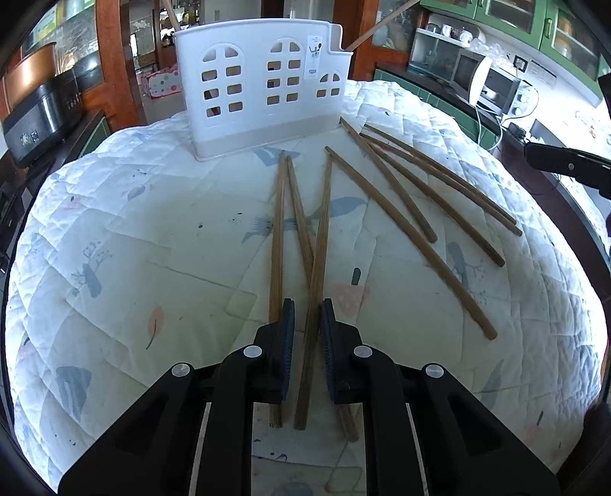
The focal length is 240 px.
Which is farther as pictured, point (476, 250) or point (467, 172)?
point (467, 172)

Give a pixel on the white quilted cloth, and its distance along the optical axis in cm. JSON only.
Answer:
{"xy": [134, 237], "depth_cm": 15.9}

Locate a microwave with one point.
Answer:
(493, 84)

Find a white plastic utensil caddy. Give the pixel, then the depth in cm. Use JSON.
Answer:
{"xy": [264, 88], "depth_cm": 19.0}

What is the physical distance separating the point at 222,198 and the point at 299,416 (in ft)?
0.566

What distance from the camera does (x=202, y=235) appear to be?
165 mm

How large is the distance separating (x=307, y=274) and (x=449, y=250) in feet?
0.404

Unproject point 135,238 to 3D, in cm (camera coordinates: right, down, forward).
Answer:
(-14.4, -0.7, 15.8)

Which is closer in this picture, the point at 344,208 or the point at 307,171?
the point at 344,208

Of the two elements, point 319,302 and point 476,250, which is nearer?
point 319,302

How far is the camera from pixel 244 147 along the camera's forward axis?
233 millimetres

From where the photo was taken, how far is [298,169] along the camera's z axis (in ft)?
0.719

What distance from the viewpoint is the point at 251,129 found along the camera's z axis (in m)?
0.221

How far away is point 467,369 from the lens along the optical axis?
0.379 feet

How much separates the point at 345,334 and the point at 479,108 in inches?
46.10

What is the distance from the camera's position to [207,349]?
0.387 ft

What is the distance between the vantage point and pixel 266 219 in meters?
0.178

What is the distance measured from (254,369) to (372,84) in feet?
1.827

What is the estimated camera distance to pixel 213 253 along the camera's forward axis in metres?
0.156

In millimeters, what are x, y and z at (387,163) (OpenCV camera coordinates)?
(90, -95, 244)
